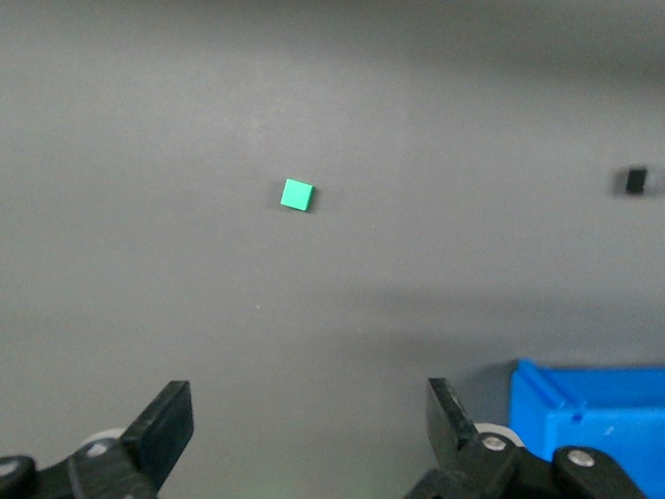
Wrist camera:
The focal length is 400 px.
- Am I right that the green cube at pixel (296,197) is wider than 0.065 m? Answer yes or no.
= no
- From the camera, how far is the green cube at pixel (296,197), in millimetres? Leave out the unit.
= 551
